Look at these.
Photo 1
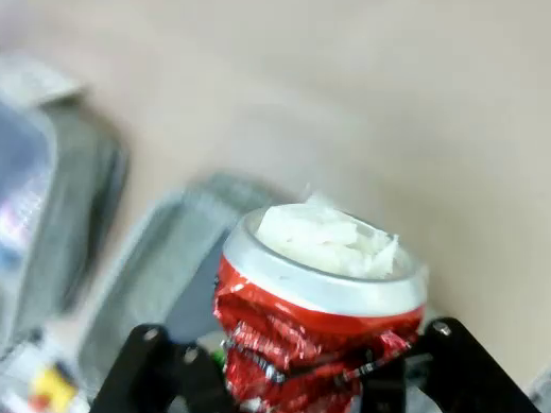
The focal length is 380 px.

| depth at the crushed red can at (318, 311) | 0.09 m |
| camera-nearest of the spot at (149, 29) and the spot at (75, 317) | The spot at (149, 29) |
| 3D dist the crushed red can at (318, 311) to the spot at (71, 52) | 0.37 m |
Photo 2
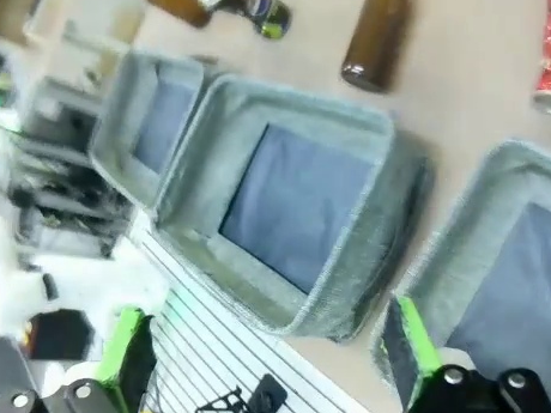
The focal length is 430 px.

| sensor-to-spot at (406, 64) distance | 0.47 m |
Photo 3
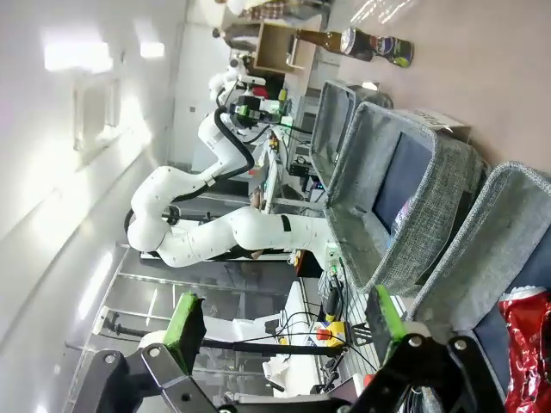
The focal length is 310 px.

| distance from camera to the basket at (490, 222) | 0.25 m |
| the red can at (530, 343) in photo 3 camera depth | 0.19 m |
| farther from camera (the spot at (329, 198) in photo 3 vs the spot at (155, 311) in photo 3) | The spot at (155, 311) in photo 3 |
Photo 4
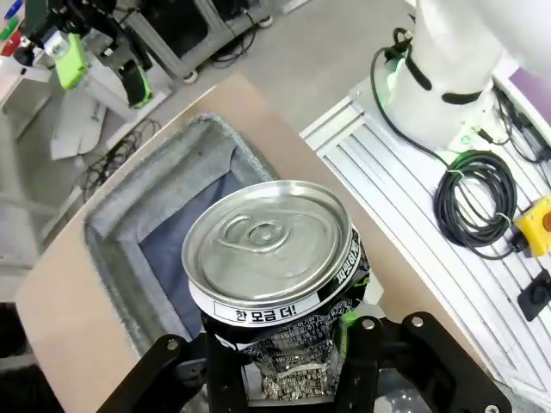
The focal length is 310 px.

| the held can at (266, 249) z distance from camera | 0.10 m |
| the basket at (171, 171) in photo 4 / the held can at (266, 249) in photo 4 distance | 0.28 m |
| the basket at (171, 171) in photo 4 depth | 0.35 m |
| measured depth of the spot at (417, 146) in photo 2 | 0.41 m |
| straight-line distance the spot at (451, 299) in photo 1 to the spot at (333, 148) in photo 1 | 0.16 m |
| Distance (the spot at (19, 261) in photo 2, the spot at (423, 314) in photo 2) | 0.70 m |
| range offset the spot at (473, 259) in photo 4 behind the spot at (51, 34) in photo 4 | 0.28 m |
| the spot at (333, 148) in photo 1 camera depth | 0.30 m |
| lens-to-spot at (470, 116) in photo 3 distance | 0.35 m |
